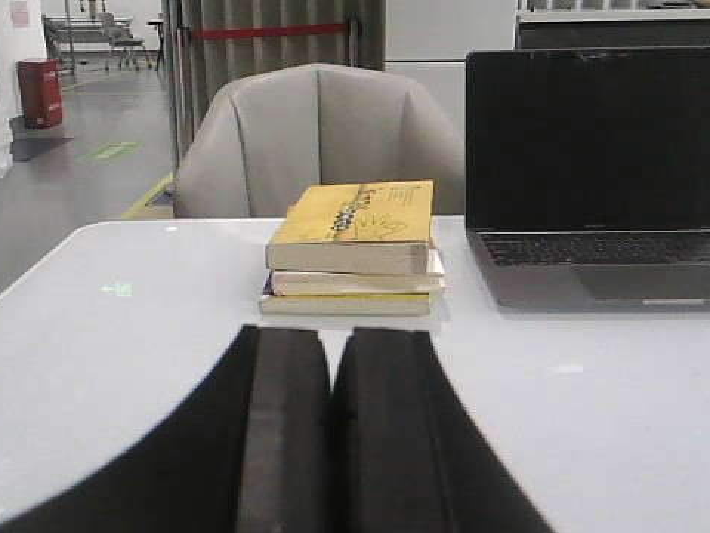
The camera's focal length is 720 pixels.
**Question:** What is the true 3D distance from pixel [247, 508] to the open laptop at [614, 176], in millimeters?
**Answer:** ~832 millimeters

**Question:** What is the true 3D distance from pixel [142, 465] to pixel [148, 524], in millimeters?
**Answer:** ~11 millimeters

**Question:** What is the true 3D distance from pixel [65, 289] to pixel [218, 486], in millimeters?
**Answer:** ~702 millimeters

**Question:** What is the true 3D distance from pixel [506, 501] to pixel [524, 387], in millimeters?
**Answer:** ~474 millimeters

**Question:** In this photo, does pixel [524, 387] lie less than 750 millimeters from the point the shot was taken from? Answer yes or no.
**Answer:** yes

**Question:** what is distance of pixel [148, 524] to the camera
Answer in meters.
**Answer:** ~0.070 meters

